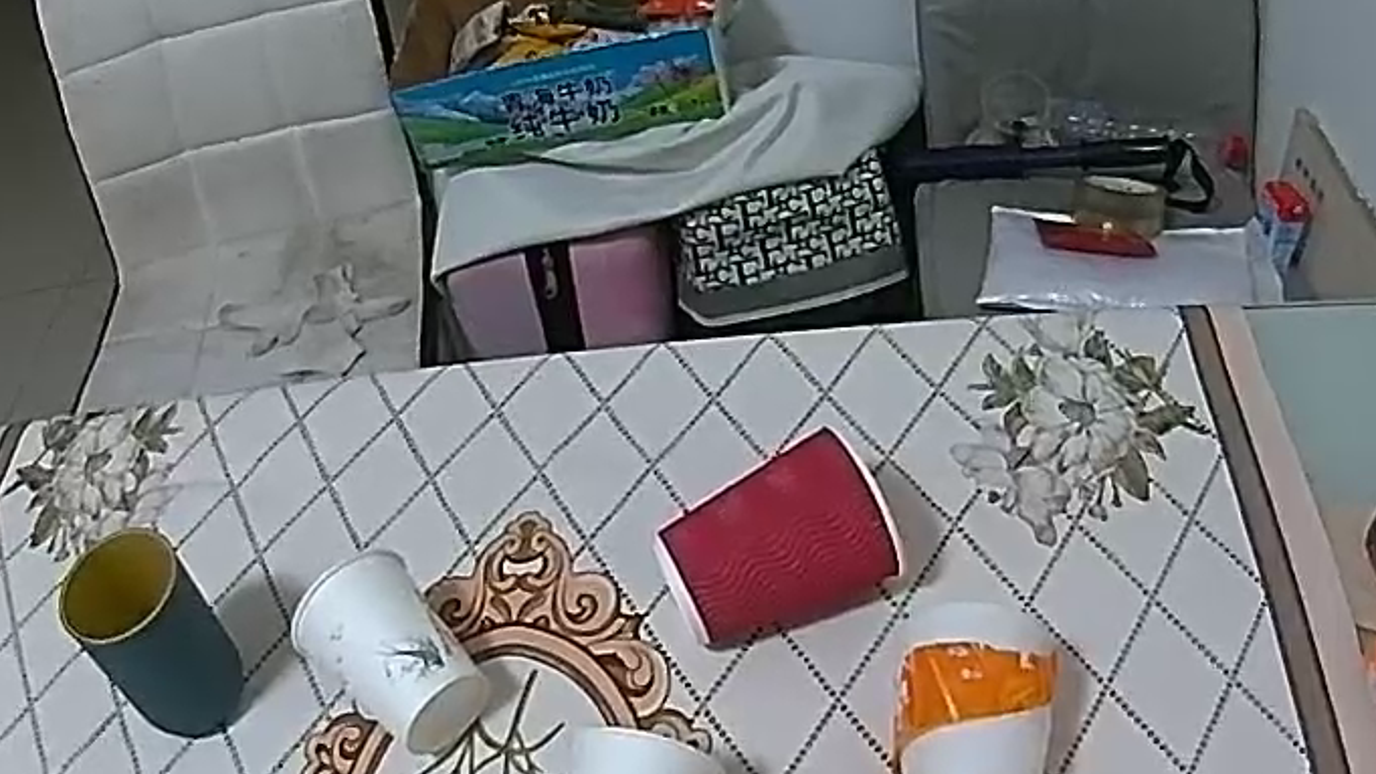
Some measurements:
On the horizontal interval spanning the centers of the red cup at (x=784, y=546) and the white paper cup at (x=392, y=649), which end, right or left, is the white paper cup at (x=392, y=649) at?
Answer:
left
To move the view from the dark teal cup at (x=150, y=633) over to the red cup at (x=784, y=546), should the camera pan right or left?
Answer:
right
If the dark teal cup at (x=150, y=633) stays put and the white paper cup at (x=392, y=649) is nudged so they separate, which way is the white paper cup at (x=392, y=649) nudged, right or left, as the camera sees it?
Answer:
right
